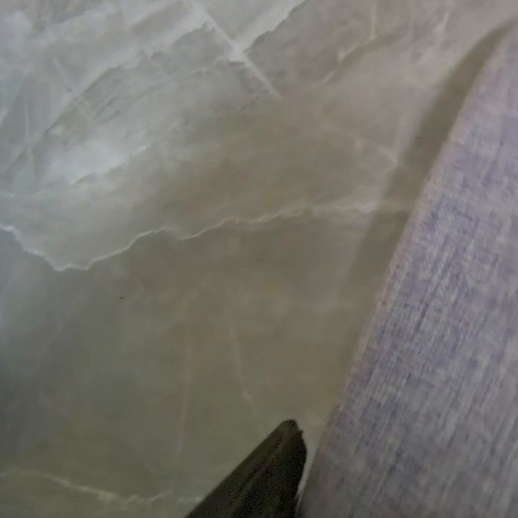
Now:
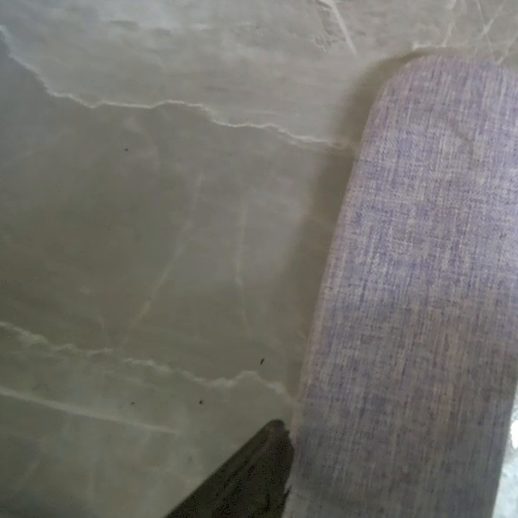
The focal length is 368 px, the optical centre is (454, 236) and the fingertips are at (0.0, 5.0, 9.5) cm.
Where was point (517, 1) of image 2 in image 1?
out of view
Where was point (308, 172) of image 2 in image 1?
[276, 255]
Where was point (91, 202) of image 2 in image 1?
[111, 358]
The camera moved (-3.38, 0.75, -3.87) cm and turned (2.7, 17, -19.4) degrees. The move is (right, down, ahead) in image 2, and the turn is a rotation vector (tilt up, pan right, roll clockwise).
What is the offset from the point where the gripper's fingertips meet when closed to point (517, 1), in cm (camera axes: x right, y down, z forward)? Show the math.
In image 1: out of view, so can't triangulate
Estimated depth ≈ 15.3 cm
Right of the camera ≈ 2.6 cm
Down from the camera ≈ -9.1 cm
Offset = (right, down, depth) - fingertips = (2.6, -9.1, 15.3) - (0.0, 5.0, 9.5) = (2.6, -14.1, 5.8) cm
Between the fingers? no
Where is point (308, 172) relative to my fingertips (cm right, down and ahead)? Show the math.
In image 1: (276, 255)
Lens distortion: small
Corrected for the turn = (276, 255) rotated by (-2.7, -17, 19.4) degrees = (117, 183)
Shift in x = 117 - 308 = -191 px
Pixels from centre = 117 - 454 = -337 px
Depth = (focal length * move right - pixels from centre * move ahead) / shift = (368 * (-3.38) - (-337) * (-3.87)) / (-191) = (-1243.84 - 1304.19) / (-191) = -2548.03 / (-191) = 13.3 cm
Right of the camera ≈ -5.3 cm
Down from the camera ≈ -2.1 cm
Offset = (right, down, depth) - fingertips = (-5.3, -2.1, 13.3) - (0.0, 5.0, 9.5) = (-5.3, -7.1, 3.8) cm
Between the fingers? no
